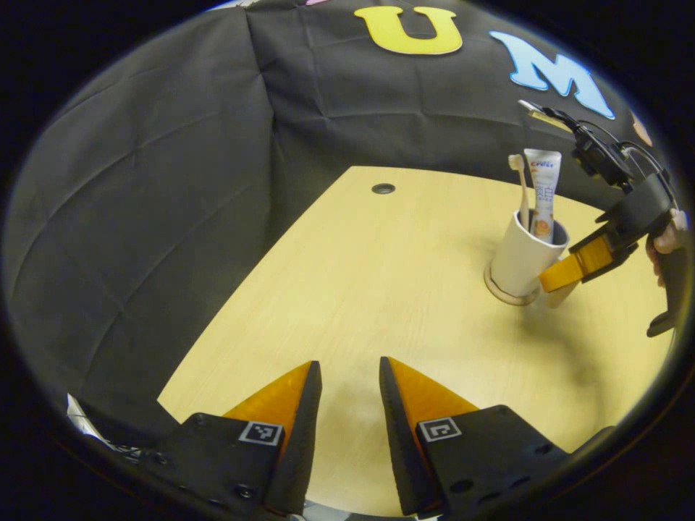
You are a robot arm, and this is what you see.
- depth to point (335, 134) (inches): 27
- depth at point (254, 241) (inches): 35
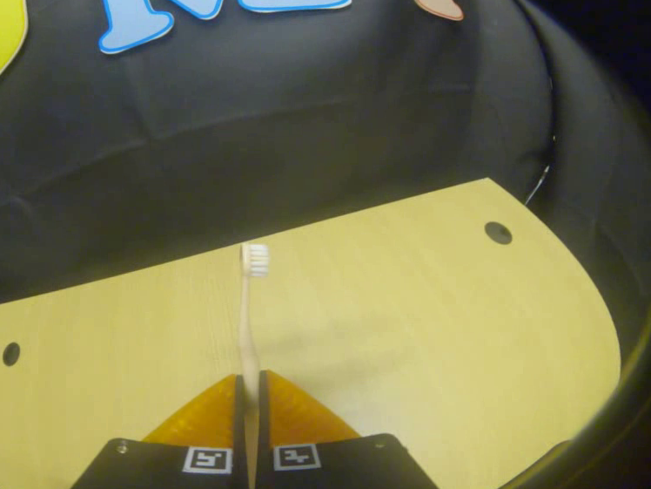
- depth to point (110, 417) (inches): 7
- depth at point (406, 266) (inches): 14
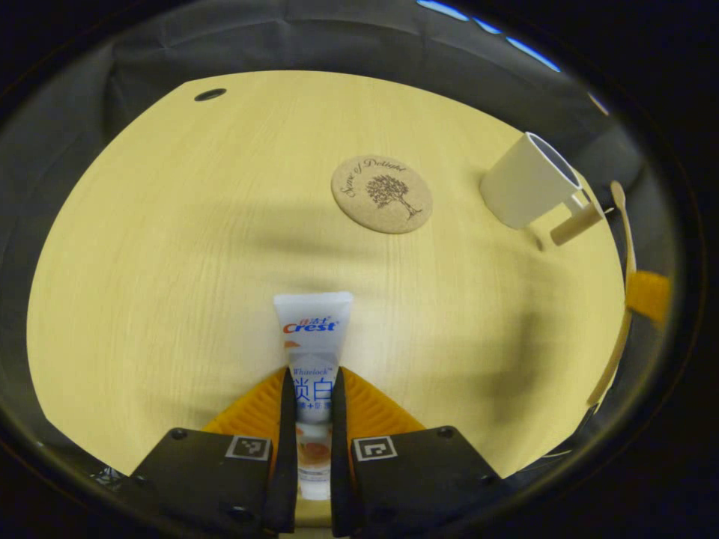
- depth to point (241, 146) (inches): 8
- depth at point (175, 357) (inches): 5
